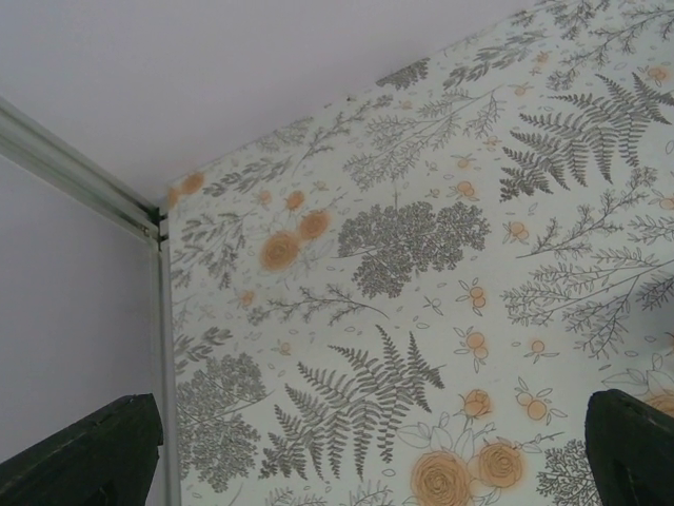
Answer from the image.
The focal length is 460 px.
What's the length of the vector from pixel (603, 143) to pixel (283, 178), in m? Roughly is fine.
0.29
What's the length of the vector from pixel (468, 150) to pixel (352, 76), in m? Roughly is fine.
0.15
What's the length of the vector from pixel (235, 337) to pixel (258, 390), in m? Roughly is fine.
0.05
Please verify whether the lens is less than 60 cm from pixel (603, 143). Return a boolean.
True
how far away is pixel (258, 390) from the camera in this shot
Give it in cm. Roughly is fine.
38
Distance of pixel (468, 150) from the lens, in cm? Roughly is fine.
40
